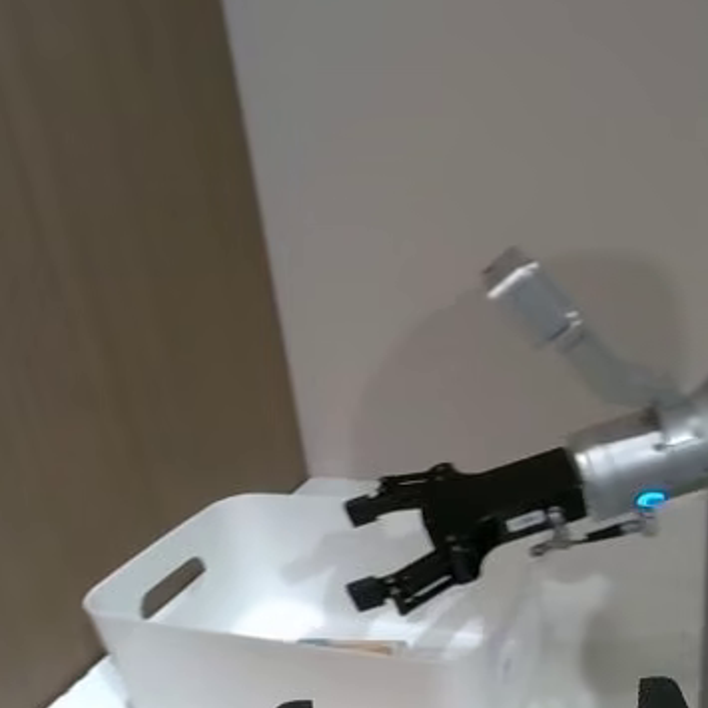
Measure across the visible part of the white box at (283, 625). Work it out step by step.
Actual size ~ 31.8 cm
Endpoints: (95, 587), (531, 675)
Size in the image = sqrt((531 - 95)**2 + (675 - 587)**2) = 445 px
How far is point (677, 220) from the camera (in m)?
0.749
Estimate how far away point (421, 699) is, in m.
0.461
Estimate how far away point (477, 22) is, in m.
0.728
